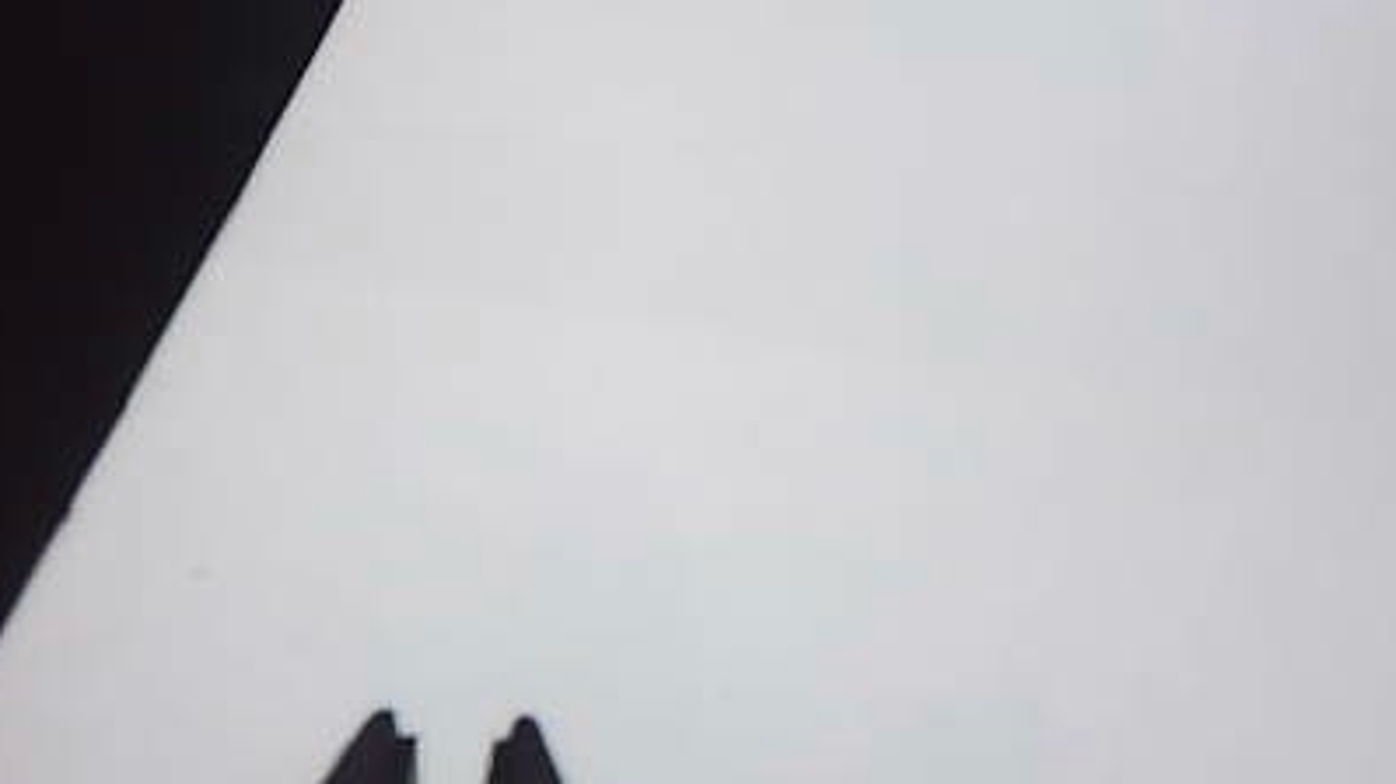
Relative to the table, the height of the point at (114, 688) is 0.0 cm.
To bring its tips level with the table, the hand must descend 11.6 cm.
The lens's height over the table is 20.4 cm.
